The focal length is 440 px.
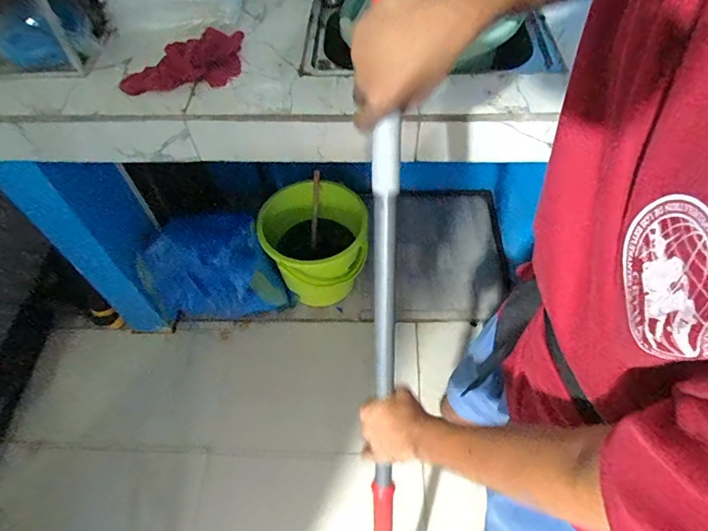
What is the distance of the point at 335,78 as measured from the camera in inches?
31.08

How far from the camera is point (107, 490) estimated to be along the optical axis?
3.514 feet

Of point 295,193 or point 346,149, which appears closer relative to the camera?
point 346,149

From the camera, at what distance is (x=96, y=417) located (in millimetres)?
1307

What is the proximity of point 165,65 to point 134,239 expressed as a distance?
0.489m

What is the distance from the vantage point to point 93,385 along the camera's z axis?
1.321 metres

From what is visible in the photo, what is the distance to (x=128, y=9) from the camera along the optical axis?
0.808 metres

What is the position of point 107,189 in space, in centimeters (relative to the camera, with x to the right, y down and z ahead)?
(-53.9, -16.6, 96.4)

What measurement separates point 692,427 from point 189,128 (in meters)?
0.765

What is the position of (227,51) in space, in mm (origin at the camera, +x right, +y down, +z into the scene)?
(-233, -394, 811)

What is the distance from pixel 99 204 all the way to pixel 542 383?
38.62 inches

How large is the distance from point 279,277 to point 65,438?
0.761m

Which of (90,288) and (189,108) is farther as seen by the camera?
(90,288)

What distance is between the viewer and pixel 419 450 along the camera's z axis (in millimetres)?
488

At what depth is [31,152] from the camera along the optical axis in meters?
0.824

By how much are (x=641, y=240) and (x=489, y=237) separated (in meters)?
1.393

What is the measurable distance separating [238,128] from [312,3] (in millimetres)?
404

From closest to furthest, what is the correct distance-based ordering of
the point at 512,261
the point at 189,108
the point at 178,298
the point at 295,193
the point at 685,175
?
the point at 685,175 → the point at 189,108 → the point at 178,298 → the point at 295,193 → the point at 512,261

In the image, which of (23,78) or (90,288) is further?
(90,288)

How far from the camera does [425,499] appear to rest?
1.127 m

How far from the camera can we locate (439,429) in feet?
1.552

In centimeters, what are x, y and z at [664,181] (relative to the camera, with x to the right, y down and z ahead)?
(13.8, -3.7, 19.6)

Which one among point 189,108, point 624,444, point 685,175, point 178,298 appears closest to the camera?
point 685,175
